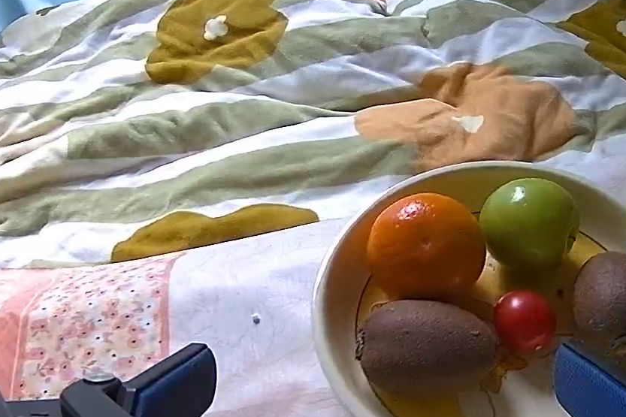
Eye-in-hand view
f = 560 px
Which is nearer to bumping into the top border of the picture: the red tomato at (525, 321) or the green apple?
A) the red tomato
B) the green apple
B) the green apple
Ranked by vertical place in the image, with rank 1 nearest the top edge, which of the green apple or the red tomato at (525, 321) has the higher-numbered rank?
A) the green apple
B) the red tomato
B) the red tomato
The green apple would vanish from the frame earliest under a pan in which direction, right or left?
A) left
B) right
A) left
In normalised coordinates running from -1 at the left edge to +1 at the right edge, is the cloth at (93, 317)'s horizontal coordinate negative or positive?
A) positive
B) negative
B) negative
